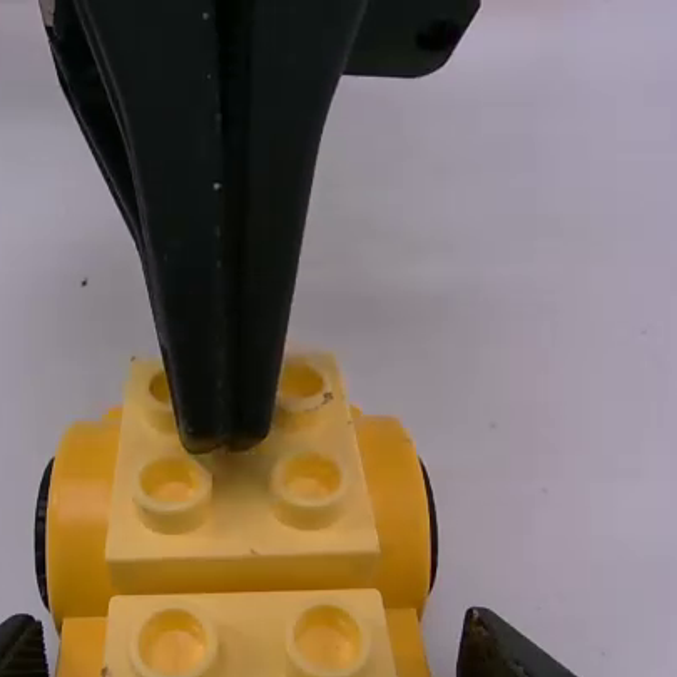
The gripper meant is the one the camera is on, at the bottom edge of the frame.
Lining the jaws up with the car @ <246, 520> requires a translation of zero inches to the left and one inch up.
